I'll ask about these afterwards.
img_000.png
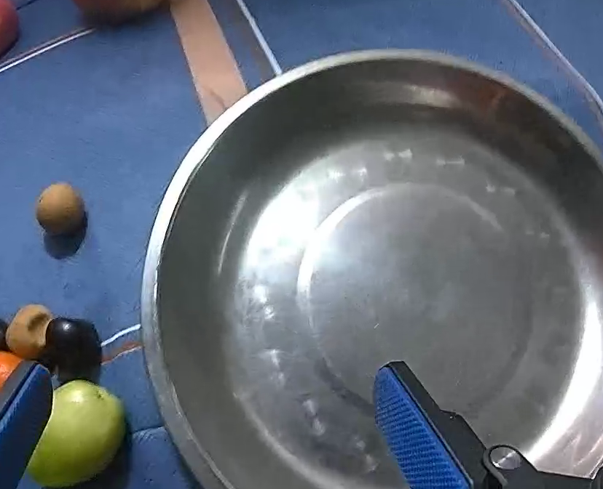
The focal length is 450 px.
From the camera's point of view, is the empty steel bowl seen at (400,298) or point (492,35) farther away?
point (492,35)
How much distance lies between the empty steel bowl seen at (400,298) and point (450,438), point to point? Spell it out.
one hundred fifteen millimetres
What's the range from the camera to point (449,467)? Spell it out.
seventy-six millimetres
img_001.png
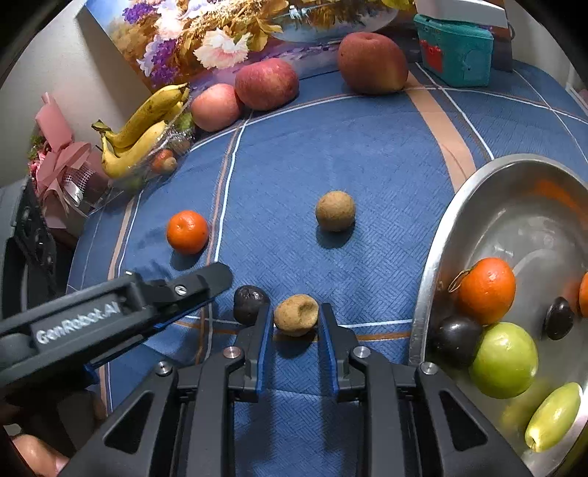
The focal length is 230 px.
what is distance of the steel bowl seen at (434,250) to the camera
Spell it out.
ninety-three millimetres
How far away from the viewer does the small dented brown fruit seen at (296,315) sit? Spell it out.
one hundred nineteen millimetres
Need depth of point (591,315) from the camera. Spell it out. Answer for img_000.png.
one hundred eighty-five millimetres
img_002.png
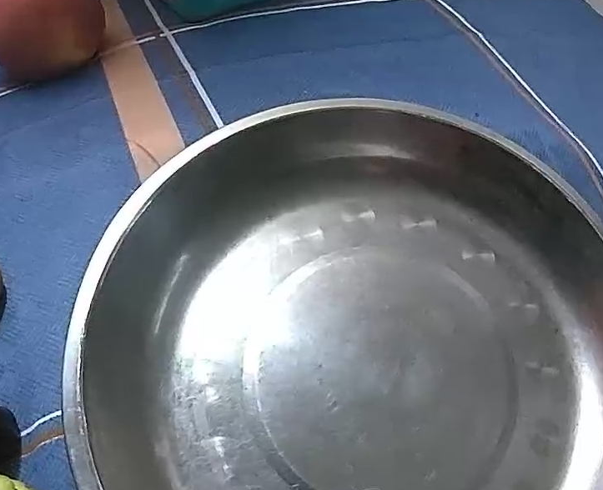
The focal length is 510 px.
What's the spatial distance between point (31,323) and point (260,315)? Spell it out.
ninety-seven millimetres
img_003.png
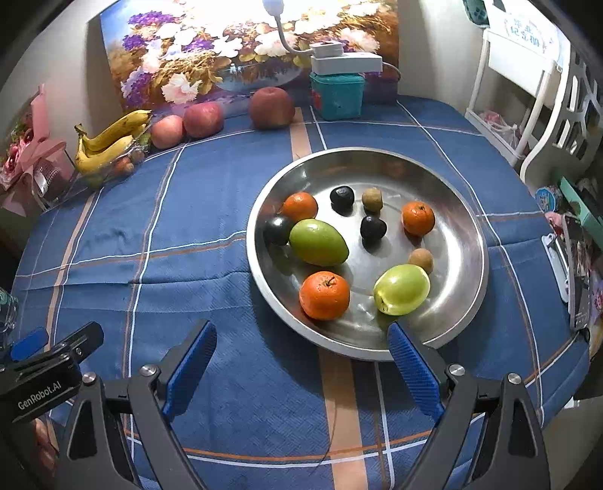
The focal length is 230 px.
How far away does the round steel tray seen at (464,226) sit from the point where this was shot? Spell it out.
one hundred ninety-eight millimetres
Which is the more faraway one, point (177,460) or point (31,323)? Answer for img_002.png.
point (31,323)
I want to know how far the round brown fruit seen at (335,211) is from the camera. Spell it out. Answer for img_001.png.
one hundred thirty-two millimetres
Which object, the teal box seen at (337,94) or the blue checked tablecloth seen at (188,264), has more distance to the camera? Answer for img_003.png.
the teal box
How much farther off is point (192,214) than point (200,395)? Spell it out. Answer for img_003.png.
one hundred millimetres
